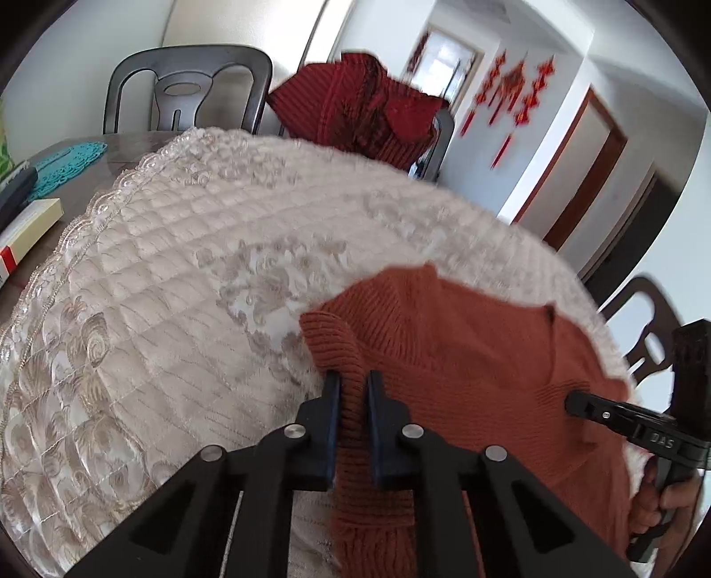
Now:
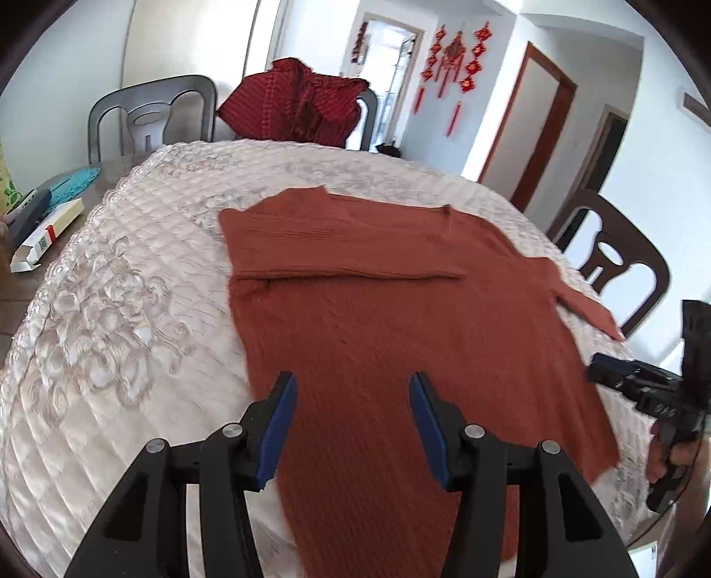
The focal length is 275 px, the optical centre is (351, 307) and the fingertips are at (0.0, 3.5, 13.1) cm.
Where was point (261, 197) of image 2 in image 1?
[342, 267]
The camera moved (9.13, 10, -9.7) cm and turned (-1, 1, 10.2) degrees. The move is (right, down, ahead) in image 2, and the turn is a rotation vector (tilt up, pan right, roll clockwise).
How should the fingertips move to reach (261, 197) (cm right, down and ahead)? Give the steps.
In image 1: (342, 267)
Lens distortion: too large to triangulate
Depth ≈ 30.6 cm
Right of the camera ≈ -10.9 cm
Down from the camera ≈ -13.5 cm
From the fingertips = (right, down, depth) - fingertips = (-10.9, -13.5, 30.6) - (0.0, 3.5, 13.1) = (-10.9, -17.0, 17.5) cm
Between the fingers? no
